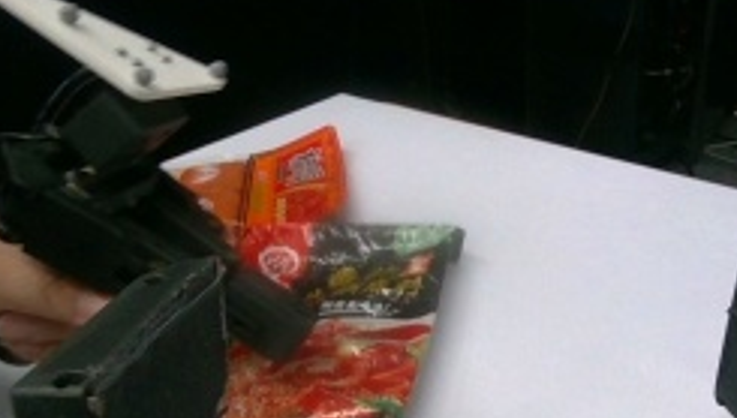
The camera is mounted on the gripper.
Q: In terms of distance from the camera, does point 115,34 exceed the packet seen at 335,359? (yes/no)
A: No
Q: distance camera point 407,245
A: Roughly 43.0 centimeters from the viewpoint.
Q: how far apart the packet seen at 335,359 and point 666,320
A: Best guess: 19.3 centimeters.
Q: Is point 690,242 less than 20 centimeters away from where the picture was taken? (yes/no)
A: No
